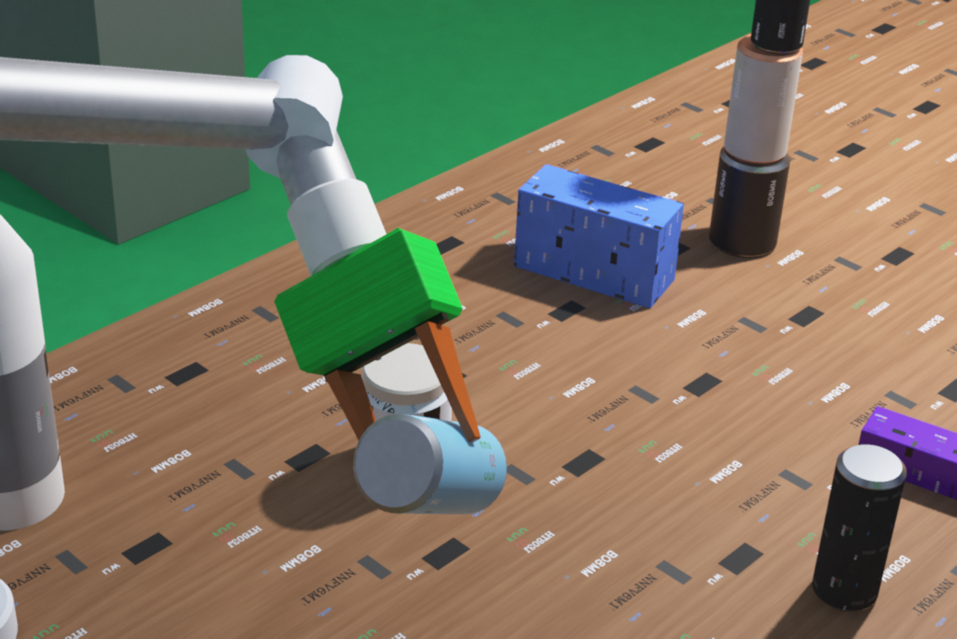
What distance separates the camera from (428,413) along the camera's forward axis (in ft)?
4.493

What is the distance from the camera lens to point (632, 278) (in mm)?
1656

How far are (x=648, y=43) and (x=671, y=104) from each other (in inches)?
71.45

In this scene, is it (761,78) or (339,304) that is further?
(761,78)

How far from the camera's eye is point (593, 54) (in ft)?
12.346

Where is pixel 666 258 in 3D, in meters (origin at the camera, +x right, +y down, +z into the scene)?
(0.191, -0.062, 1.662)

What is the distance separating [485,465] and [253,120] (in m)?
0.293

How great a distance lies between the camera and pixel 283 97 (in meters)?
1.169

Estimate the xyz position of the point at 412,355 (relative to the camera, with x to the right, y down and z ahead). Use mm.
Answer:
(-57, 30, 1400)

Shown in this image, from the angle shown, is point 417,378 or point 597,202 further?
point 597,202

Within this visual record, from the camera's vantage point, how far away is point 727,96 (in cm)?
208.2

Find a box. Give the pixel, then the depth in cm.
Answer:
[597, 235], 165.1 cm

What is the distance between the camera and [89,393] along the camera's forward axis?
4.953 ft

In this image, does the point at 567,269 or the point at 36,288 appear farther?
the point at 567,269

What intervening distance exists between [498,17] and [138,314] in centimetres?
244.1

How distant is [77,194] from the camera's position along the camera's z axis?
3.025 m

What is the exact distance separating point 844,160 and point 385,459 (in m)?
1.036

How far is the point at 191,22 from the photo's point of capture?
9.503 feet
